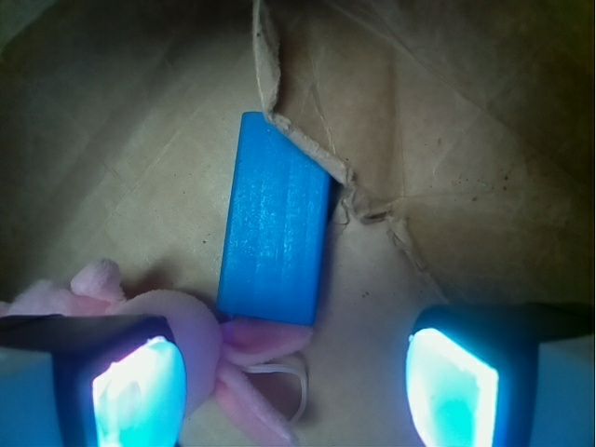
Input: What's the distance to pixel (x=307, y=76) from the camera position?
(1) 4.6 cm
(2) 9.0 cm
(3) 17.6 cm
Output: (2)
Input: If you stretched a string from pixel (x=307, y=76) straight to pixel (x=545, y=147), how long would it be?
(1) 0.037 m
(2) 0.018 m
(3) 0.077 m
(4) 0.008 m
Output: (3)
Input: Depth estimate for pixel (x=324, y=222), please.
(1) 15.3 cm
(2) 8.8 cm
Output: (2)
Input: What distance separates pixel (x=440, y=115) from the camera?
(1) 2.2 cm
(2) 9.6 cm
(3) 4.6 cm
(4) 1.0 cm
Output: (2)
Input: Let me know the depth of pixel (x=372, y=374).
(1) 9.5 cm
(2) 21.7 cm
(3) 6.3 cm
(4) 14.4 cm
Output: (1)
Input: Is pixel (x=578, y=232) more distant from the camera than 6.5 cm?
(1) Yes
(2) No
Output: (1)
